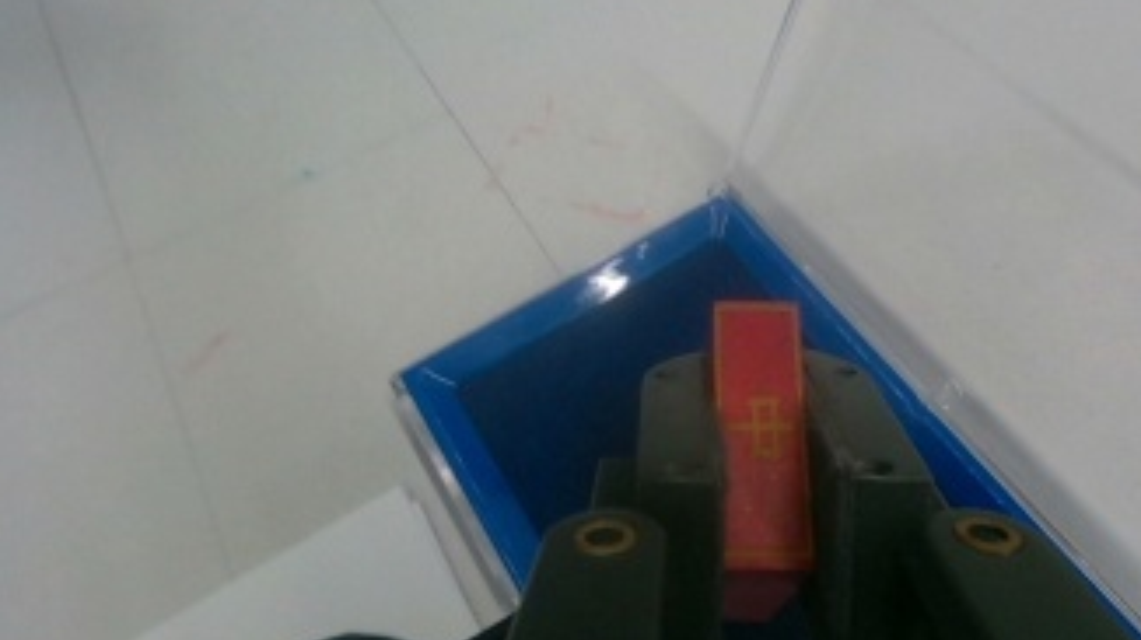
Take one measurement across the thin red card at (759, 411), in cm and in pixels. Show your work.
True span ≈ 4.2 cm
Edge pixels: (755, 300), (769, 618)
Apparent span = √((769 − 755)² + (618 − 300)²) = 318 px
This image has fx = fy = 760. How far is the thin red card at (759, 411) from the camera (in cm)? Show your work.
Depth = focal length × true span / apparent span = 760 × 4.2 / 318 = 10.0 cm
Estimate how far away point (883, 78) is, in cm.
21.3
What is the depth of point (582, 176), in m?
0.20
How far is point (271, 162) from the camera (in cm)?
21.0
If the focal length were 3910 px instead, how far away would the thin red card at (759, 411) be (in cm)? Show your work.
Depth = focal length × true span / apparent span = 3910 × 4.2 / 318 = 51.6 cm
